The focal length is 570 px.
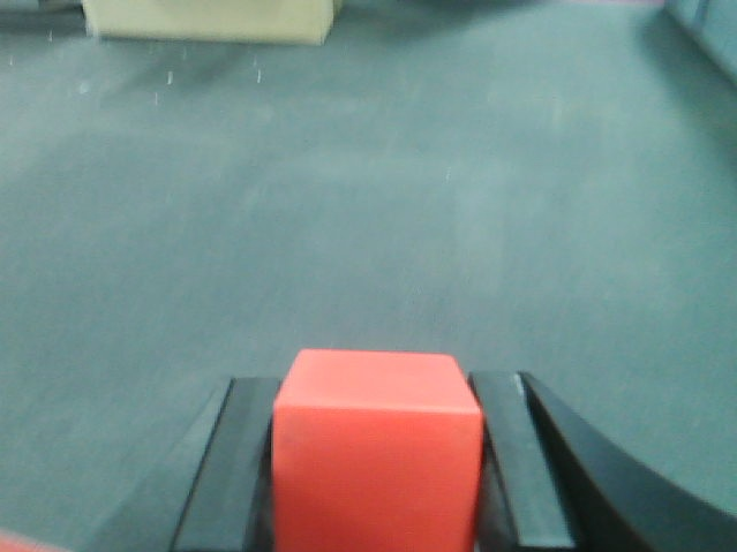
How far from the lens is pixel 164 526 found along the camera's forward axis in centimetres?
7.6

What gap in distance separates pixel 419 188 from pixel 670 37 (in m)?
0.63

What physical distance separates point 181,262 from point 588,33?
2.685ft

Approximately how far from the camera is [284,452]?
9.5 cm

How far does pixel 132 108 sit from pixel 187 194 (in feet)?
0.87

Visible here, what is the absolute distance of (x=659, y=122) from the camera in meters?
0.74

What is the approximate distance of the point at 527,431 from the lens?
9.7 centimetres

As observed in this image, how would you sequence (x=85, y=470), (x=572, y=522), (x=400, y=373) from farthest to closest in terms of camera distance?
(x=85, y=470) > (x=400, y=373) > (x=572, y=522)

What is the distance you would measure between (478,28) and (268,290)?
29.48 inches

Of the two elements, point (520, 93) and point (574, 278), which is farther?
point (520, 93)

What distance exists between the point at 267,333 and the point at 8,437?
0.652 feet

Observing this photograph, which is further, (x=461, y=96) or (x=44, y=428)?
(x=461, y=96)

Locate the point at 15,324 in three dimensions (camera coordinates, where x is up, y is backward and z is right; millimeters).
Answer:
(-42, -505, -310)

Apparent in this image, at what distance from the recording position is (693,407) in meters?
0.42

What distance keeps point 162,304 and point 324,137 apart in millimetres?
334

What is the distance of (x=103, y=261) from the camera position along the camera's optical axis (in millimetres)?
568

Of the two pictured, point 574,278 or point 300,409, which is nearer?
point 300,409

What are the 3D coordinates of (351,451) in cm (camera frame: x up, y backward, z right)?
(-2.9, -9.5, -0.3)

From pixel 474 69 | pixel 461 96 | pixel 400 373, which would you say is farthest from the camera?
pixel 474 69

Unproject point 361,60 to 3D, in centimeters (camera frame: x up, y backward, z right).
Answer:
(36.0, -93.9, -1.1)

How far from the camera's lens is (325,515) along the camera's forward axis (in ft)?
0.32

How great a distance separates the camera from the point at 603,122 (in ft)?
2.44

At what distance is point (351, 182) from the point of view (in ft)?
2.16
